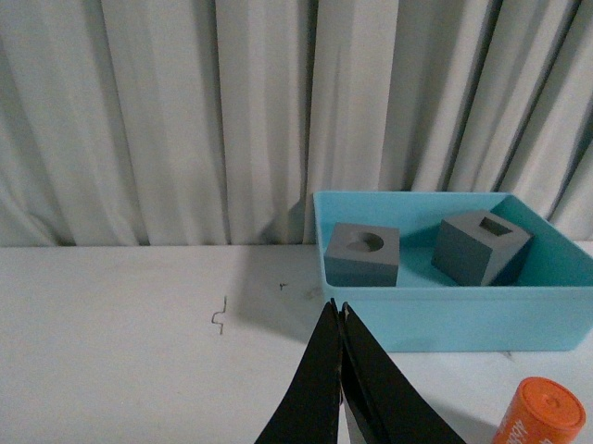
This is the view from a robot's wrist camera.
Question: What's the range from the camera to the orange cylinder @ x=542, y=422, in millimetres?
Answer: 270 millimetres

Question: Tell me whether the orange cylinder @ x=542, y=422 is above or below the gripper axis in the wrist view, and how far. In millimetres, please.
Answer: 190 millimetres down

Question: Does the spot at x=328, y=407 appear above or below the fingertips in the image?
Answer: below

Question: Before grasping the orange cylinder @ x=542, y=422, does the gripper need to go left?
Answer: no

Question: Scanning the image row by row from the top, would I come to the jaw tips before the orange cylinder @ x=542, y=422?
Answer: yes

